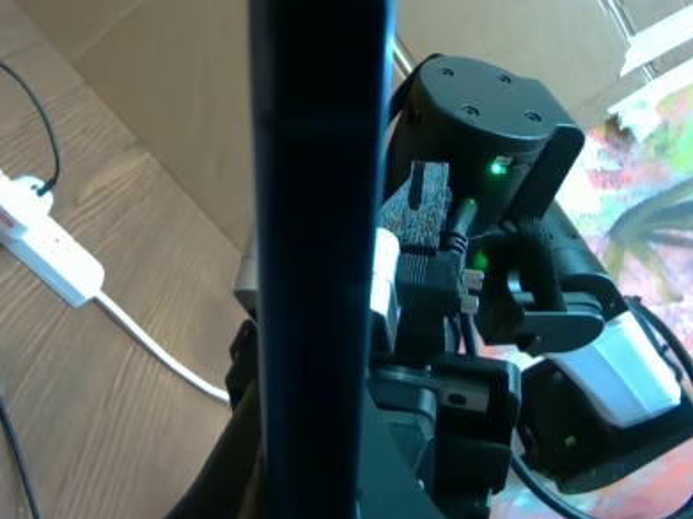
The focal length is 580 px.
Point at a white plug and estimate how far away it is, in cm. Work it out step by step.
Position in the image: (2, 202)
Edge pixels: (6, 245), (50, 194)
Span in the image = sqrt((50 - 6)^2 + (245 - 194)^2) = 67 px
Physical span ≈ 6.9 cm
Distance from the camera = focal length * physical span / span in the image = 580 * 6.9 / 67 = 59.7 cm
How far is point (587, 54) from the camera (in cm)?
91.5
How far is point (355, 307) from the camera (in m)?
0.054
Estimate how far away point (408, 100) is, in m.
0.227
